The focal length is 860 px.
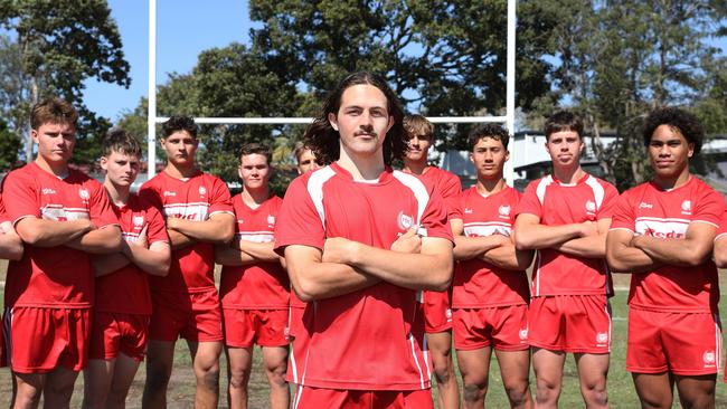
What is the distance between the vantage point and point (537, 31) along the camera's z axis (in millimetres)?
37219

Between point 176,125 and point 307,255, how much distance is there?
9.50 feet

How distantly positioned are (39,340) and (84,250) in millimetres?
555

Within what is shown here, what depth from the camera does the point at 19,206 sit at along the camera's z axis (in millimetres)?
4832

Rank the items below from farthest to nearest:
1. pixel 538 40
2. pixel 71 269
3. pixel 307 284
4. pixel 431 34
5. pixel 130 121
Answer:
pixel 130 121 > pixel 538 40 > pixel 431 34 > pixel 71 269 > pixel 307 284

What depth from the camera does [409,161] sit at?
6305mm

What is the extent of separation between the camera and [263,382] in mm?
7840

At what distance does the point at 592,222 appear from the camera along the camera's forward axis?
5.37m

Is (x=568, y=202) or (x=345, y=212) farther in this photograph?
(x=568, y=202)

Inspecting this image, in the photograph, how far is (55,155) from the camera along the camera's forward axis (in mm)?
4996

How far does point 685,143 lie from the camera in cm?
502

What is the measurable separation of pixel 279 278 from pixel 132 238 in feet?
3.85

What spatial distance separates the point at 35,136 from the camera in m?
5.11

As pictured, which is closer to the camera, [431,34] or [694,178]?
[694,178]

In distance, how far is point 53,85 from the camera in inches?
1539

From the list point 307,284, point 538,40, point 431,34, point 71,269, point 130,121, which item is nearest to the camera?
point 307,284

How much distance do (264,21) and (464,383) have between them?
27.9 meters

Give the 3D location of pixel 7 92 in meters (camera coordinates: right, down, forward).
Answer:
(-24.39, -7.70, 58.81)

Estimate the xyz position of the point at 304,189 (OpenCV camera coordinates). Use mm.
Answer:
(-233, -60, 3414)

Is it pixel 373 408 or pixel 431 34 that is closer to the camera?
pixel 373 408

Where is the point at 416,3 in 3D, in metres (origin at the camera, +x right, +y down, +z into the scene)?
(1.92, -7.24, 30.98)

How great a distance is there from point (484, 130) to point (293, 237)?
2.97 metres

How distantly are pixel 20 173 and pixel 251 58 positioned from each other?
89.6ft
